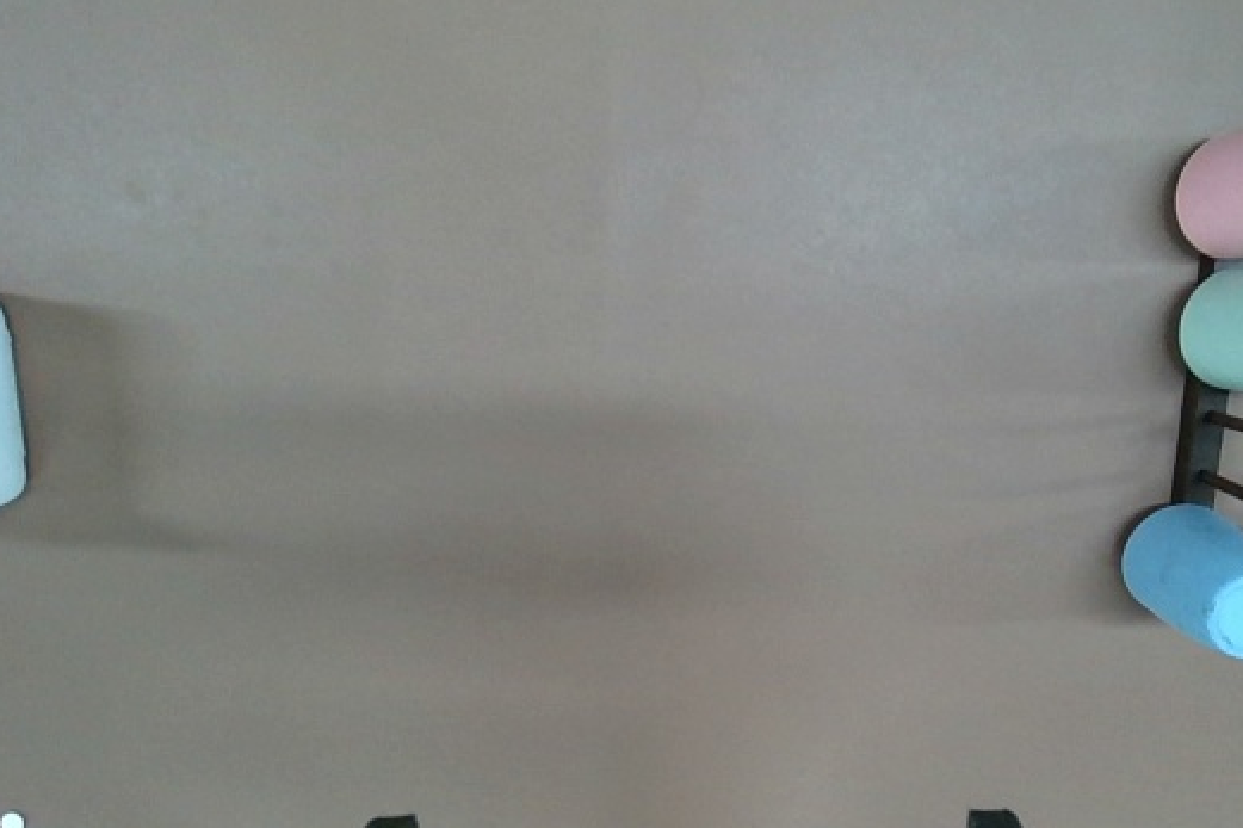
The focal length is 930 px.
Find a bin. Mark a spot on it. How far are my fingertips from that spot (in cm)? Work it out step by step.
Where the fingertips would meet: at (696, 826), depth ≈ 16.4 cm
Bin: at (1, 406), depth ≈ 58.7 cm
Ahead = object depth - fingertip depth = 58.7 - 16.4 = 42.3 cm
Right of the fingertips ≈ -47.5 cm
Down from the fingertips ≈ -11.4 cm
Straight-line distance = sqrt(ahead^2 + right^2 + down^2) = sqrt(42.3^2 + (-47.5)^2 + (-11.4)^2) = 64.6 cm
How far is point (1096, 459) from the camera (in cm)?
62.5
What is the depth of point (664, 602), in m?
0.65
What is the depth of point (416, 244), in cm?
59.5
